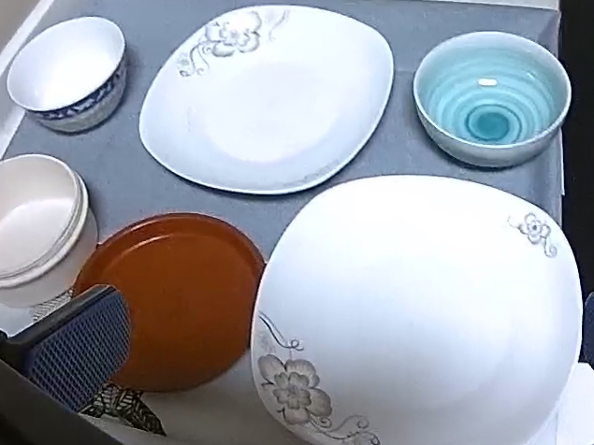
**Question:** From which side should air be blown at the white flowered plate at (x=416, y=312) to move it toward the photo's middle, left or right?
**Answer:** Right

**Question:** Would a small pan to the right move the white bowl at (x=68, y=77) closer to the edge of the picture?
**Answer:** Yes

